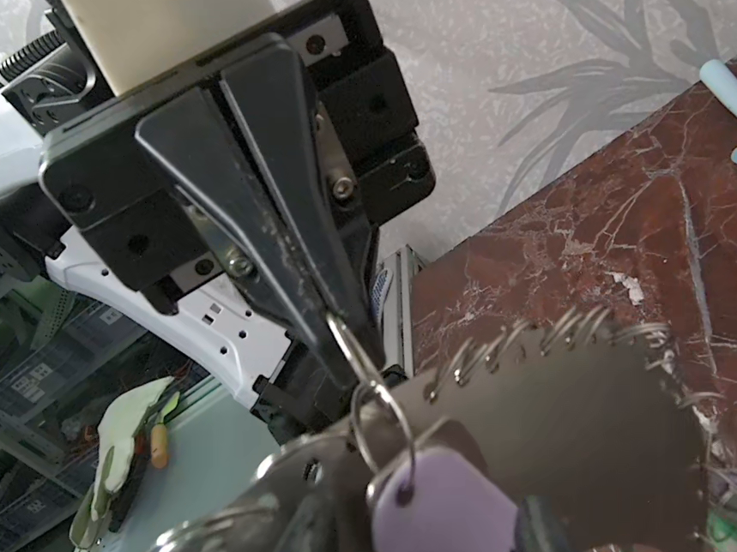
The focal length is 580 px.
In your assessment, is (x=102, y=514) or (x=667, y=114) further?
(x=102, y=514)

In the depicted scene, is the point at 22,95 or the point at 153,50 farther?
the point at 22,95

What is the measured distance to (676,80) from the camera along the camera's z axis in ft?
2.242

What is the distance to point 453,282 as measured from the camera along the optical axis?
69.2 centimetres

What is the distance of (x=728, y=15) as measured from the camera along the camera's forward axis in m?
0.637

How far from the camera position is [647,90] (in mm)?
692

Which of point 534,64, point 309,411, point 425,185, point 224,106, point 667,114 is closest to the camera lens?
point 224,106

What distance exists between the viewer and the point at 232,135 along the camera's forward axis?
0.139 m

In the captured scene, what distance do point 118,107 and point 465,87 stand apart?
23.76 inches

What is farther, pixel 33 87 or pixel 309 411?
pixel 309 411

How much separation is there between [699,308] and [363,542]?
17.05 inches

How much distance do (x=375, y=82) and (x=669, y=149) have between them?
513mm

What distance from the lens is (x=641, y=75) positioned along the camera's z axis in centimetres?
68.2

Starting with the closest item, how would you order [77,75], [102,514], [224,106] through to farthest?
1. [224,106]
2. [77,75]
3. [102,514]

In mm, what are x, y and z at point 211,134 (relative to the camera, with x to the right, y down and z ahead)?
(-37, -33, 140)

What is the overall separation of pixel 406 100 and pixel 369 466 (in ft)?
0.382

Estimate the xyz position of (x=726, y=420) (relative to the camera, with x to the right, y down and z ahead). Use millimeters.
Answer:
(236, 87, 378)

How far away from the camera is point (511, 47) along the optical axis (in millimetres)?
671

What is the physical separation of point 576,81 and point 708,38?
6.57 inches

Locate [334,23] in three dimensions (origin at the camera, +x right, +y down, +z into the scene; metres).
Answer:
(-0.010, -0.072, 0.170)

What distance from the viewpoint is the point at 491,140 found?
73.9cm

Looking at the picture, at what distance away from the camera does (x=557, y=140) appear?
2.410 ft

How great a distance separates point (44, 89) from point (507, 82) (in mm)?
561
